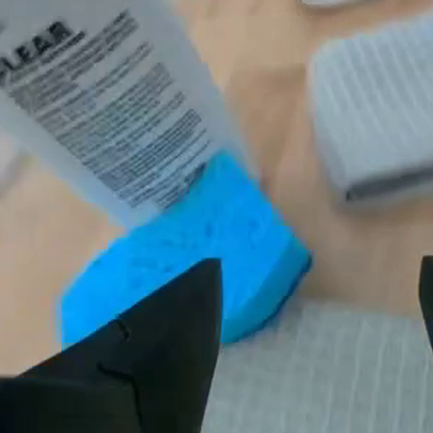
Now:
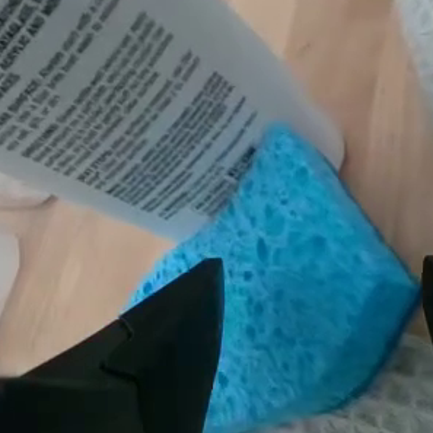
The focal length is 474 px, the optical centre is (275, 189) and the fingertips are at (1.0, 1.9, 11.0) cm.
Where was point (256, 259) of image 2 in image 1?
[197, 240]
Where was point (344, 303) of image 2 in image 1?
[259, 267]
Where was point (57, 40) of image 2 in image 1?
[108, 68]
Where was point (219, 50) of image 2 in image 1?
[197, 94]
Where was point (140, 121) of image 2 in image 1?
[139, 130]
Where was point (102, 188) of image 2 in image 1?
[97, 174]
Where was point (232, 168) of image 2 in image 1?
[187, 176]
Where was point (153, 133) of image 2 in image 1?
[144, 140]
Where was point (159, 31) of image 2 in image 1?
[166, 76]
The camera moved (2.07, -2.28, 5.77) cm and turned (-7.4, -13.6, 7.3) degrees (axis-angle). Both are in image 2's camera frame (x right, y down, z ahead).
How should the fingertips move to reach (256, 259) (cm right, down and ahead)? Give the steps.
Same point in image 1: (197, 240)
Lens distortion: small
With the camera's turn undone = (197, 240) rotated by (7.4, 13.6, -7.3) degrees = (313, 180)
Disparity in y = 180 - 259 = -79 px
Pixels from centre = 180 - 189 = -9 px
Depth = (focal length * move down - pixels from centre * move ahead) / disparity = (474 * (-2.28) - (-9) * 5.77) / (-79) = (-1080.72 - (-51.93)) / (-79) = -1028.79 / (-79) = 13.0 cm
Right of the camera = (x - centre x) * depth / focal length = (256 - 275) * 13.0 / 474 = -0.5 cm
Down from the camera = (y - centre y) * depth / focal length = (259 - 189) * 13.0 / 474 = 1.9 cm
Offset = (right, down, depth) - fingertips = (-0.5, 1.9, 13.0) - (1.0, 1.9, 11.0) = (-1.5, 0.0, 2.0) cm
Would the fingertips close on that exact spot? no
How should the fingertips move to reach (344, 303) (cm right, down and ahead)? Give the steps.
Same point in image 1: (259, 267)
Lens distortion: small
With the camera's turn undone = (259, 267) rotated by (7.4, 13.6, -7.3) degrees = (379, 200)
Disparity in y = 200 - 303 = -103 px
Pixels from centre = 200 - 189 = 11 px
Depth = (focal length * move down - pixels from centre * move ahead) / disparity = (474 * (-2.28) - 11 * 5.77) / (-103) = (-1080.72 - 63.47) / (-103) = -1144.19 / (-103) = 11.1 cm
Right of the camera = (x - centre x) * depth / focal length = (344 - 275) * 11.1 / 474 = 1.6 cm
Down from the camera = (y - centre y) * depth / focal length = (303 - 189) * 11.1 / 474 = 2.7 cm
Offset = (right, down, depth) - fingertips = (1.6, 2.7, 11.1) - (1.0, 1.9, 11.0) = (0.6, 0.8, 0.1) cm
Would the fingertips close on that exact spot? yes
